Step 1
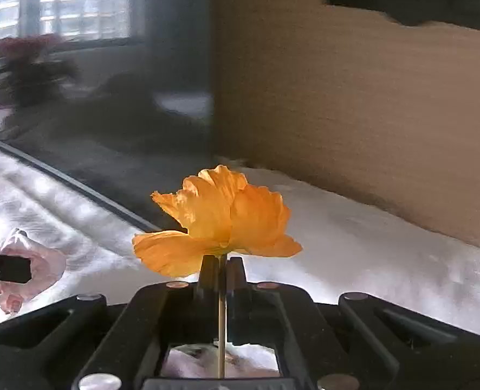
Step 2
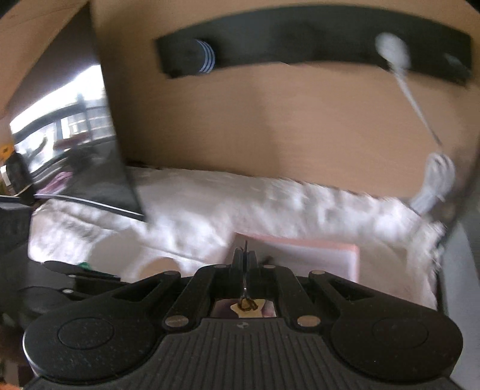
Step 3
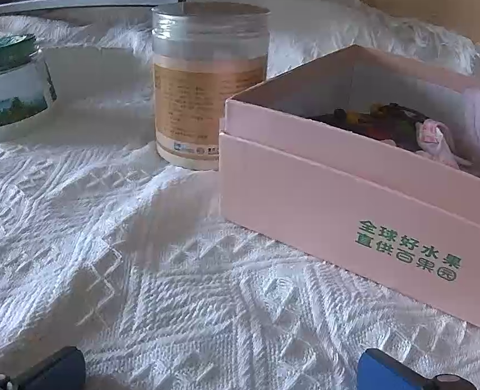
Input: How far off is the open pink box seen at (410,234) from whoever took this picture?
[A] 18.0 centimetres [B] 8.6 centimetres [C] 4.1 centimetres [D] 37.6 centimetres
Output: [A] 18.0 centimetres
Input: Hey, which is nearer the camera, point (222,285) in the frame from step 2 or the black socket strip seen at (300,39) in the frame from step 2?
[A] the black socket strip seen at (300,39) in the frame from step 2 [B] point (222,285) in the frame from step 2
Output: [B] point (222,285) in the frame from step 2
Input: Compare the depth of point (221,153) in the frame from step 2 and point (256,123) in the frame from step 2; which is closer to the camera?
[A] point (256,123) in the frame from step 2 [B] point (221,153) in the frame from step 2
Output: [A] point (256,123) in the frame from step 2
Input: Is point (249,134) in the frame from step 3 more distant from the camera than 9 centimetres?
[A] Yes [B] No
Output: [A] Yes
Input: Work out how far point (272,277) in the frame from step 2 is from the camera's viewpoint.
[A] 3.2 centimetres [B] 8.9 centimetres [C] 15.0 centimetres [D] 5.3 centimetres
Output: [B] 8.9 centimetres
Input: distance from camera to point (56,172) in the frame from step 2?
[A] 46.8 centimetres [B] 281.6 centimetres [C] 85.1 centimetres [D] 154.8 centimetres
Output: [A] 46.8 centimetres
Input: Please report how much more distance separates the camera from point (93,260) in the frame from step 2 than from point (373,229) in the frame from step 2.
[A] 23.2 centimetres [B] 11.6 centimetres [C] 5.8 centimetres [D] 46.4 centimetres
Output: [C] 5.8 centimetres
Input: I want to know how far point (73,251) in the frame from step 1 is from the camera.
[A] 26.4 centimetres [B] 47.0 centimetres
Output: [B] 47.0 centimetres
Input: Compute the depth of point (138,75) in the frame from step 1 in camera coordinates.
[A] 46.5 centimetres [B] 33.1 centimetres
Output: [B] 33.1 centimetres
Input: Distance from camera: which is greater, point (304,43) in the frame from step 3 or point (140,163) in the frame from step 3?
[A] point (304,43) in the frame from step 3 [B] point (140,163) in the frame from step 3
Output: [A] point (304,43) in the frame from step 3
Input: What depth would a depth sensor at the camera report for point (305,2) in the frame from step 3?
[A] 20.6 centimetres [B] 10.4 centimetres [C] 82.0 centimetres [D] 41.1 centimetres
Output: [D] 41.1 centimetres
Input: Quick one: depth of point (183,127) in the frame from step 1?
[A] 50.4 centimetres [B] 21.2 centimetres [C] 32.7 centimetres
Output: [C] 32.7 centimetres
